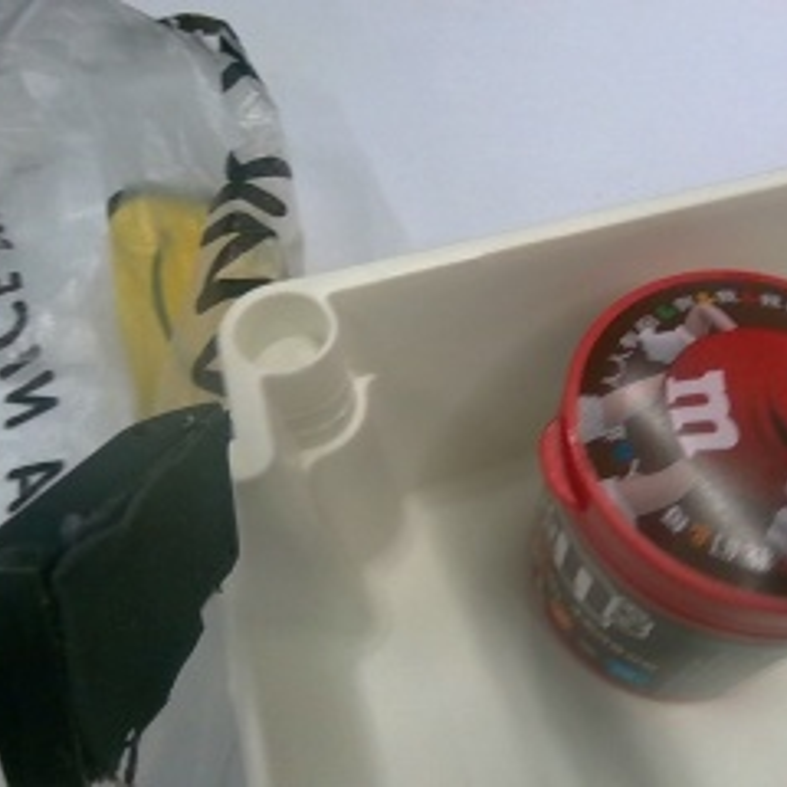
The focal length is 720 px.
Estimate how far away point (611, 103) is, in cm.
28.1
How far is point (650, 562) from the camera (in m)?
0.105
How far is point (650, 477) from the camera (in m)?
0.110
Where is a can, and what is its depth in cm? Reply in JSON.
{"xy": [706, 450], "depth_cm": 11.1}
